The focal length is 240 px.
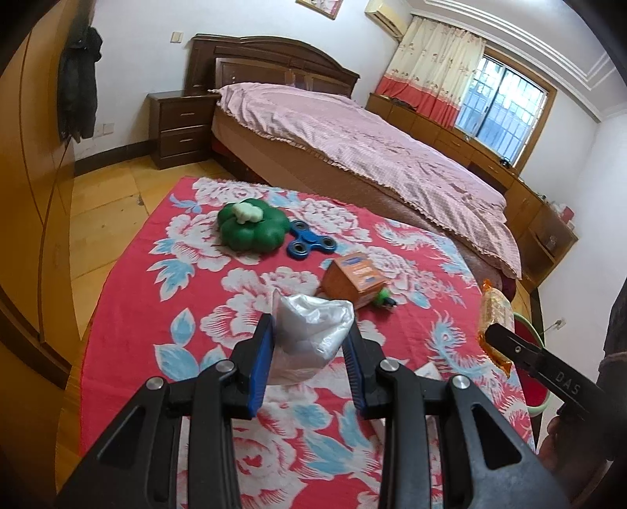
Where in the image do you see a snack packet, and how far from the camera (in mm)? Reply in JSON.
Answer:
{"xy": [494, 313], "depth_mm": 172}

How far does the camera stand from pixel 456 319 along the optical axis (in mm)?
300

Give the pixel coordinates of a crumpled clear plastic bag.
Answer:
[309, 336]

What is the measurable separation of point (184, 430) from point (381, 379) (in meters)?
0.143

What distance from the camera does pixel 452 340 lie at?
0.881 ft

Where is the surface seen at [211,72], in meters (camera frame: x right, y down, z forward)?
(-0.761, -1.436, 1.318)

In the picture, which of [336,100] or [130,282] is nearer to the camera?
[130,282]

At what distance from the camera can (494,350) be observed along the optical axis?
14.6 centimetres

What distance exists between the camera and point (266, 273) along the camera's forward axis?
26.9cm

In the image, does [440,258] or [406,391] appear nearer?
[406,391]

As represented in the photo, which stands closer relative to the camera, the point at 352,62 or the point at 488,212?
the point at 488,212

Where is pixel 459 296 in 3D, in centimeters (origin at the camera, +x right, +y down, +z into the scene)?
(24.7, 6.2, 34.3)

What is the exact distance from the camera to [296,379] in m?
0.120

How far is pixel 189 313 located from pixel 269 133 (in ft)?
3.696

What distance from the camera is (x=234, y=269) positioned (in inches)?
10.23

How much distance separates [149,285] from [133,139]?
5.919 feet

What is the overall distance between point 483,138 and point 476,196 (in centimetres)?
237.4

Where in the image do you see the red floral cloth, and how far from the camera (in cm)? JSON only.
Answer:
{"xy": [128, 313], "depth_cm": 17.9}

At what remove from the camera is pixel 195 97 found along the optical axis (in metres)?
1.155

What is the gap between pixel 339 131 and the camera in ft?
4.054
